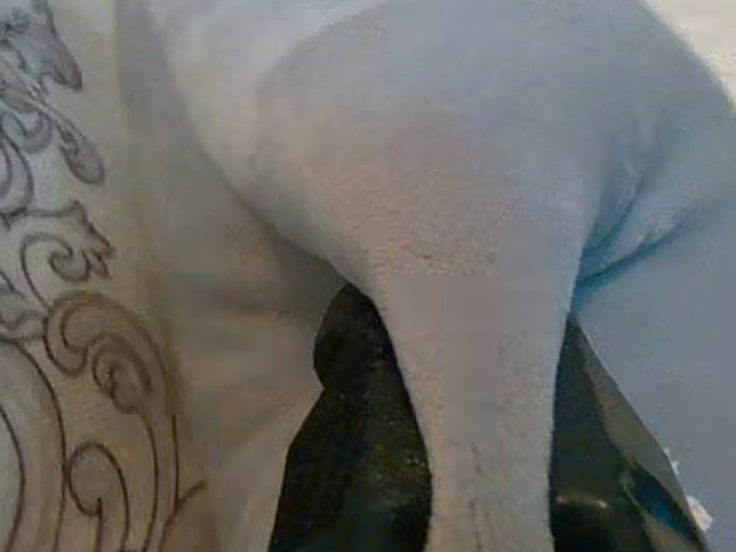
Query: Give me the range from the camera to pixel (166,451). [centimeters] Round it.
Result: 17
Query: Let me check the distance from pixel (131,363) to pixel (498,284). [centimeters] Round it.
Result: 13
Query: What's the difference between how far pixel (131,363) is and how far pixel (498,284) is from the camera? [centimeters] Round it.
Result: 11
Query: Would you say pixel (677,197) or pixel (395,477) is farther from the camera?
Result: pixel (677,197)
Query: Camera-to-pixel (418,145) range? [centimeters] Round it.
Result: 8
